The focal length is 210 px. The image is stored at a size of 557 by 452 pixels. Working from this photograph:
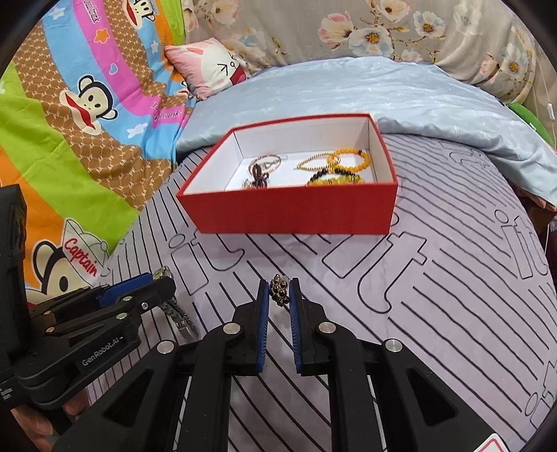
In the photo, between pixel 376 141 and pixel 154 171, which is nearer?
pixel 376 141

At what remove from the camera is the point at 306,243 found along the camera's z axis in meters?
0.220

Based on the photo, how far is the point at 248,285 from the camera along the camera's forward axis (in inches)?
8.07

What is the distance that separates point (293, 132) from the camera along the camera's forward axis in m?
0.317

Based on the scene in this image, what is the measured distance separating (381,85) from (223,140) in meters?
0.518

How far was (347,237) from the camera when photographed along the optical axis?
0.213 m

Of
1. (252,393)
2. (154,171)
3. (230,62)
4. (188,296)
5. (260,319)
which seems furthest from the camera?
(230,62)

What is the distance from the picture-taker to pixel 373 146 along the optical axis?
10.16 inches

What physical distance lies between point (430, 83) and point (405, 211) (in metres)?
0.730

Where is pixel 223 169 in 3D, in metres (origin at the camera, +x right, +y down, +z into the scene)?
(-0.087, -0.100, 0.316)

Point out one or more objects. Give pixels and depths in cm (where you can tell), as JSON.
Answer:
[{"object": "bright cartoon monkey blanket", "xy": [70, 121]}, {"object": "pale blue quilt", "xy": [348, 87], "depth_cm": 48.3}, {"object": "pink cartoon pillow", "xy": [212, 66], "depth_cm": 71.0}, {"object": "floral grey fabric", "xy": [417, 31]}, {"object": "yellow bead bracelet", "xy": [350, 160]}]

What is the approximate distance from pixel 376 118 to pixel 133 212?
1.738ft

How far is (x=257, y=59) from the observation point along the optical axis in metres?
0.860

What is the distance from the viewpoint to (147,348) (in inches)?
6.95

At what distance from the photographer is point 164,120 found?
512 mm

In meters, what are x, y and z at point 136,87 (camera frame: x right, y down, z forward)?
(-0.473, -0.485, 0.467)

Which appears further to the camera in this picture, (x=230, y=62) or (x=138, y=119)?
(x=230, y=62)

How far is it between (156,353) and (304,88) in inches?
26.89
